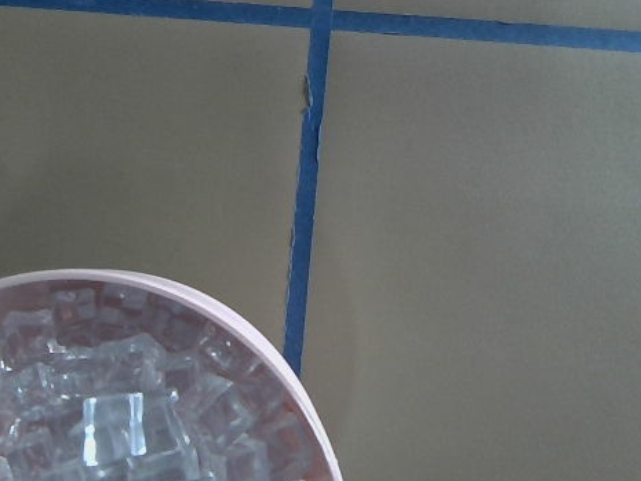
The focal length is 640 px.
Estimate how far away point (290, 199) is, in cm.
32.5
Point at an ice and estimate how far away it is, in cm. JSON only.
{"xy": [110, 416], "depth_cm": 27.5}
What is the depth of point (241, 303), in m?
0.328
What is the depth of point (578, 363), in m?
0.320
